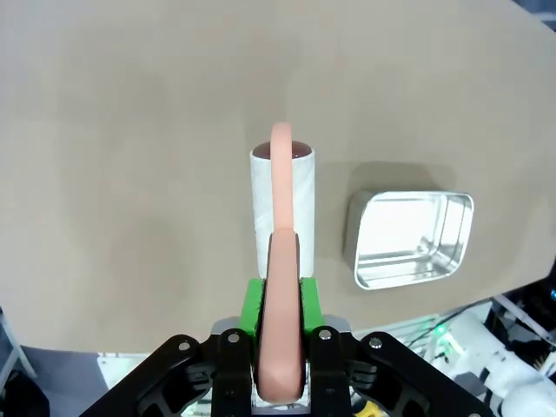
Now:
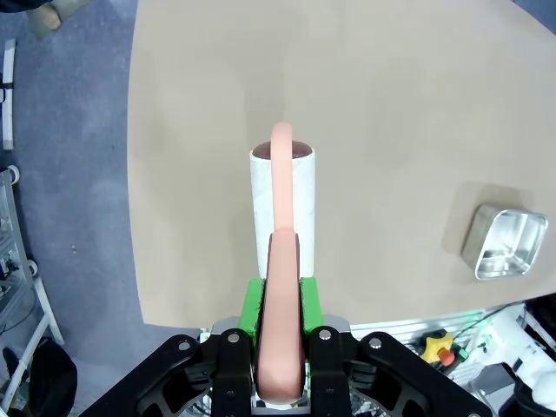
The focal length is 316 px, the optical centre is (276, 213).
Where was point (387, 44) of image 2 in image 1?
[171, 20]
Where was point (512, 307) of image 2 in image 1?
[474, 308]
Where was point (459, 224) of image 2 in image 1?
[329, 220]
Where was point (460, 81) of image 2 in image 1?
[286, 37]
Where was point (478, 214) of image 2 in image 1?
[353, 202]
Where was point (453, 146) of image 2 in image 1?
[290, 121]
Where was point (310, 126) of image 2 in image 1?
[96, 131]
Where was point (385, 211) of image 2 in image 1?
[208, 214]
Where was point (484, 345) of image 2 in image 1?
[443, 355]
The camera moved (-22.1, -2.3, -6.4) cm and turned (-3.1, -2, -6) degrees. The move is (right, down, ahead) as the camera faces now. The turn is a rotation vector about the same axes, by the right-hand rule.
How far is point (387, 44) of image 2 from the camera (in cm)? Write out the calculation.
In image 1: (171, 20)
Lens distortion: too large to triangulate
Depth by eye ≈ 34.2 cm
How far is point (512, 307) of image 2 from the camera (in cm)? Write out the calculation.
In image 1: (474, 308)
Lens distortion: too large to triangulate
Depth by eye ≈ 81.2 cm
